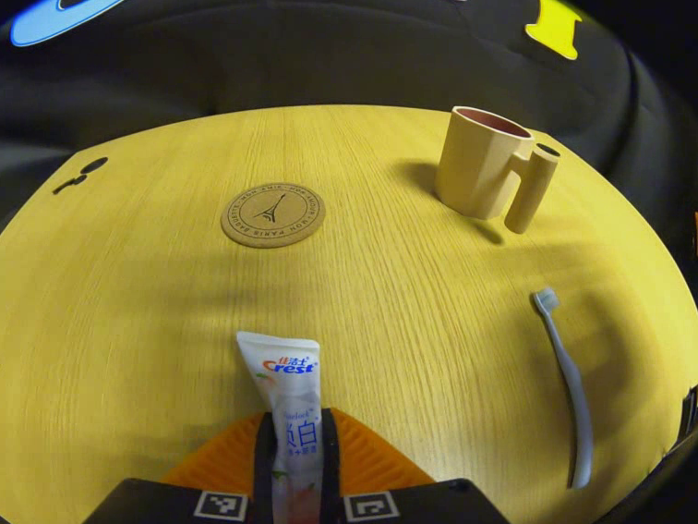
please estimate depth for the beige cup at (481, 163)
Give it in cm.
Roughly 21.6cm.
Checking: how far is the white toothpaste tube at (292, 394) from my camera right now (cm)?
Roughly 12.1cm.
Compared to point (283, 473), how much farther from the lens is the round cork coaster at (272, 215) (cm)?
Roughly 15.8cm.
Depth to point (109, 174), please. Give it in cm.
Roughly 30.3cm.
